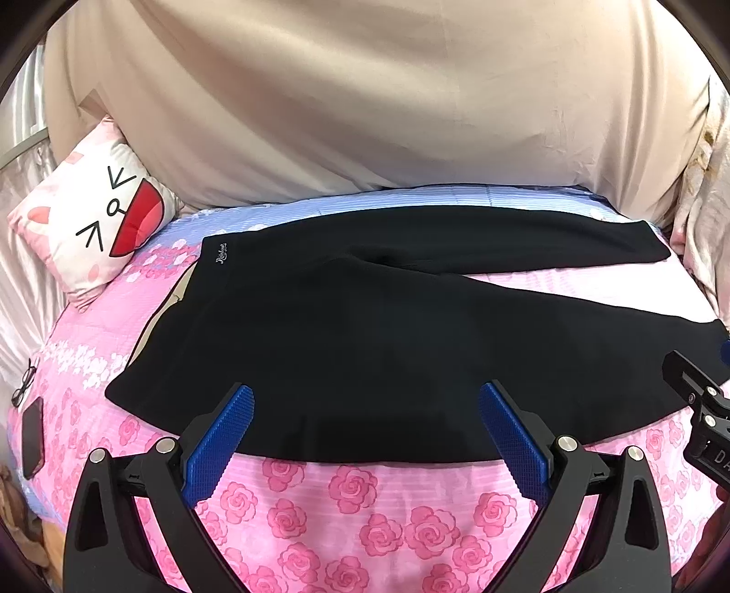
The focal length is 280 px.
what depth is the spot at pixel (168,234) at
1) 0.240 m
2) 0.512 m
2
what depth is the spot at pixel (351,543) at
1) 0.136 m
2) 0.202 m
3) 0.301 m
1
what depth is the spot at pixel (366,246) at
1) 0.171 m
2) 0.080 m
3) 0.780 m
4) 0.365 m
4
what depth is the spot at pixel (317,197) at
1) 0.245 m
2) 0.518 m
2
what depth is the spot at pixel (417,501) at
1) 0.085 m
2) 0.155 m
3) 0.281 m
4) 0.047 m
2
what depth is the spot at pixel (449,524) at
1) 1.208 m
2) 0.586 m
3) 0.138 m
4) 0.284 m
3
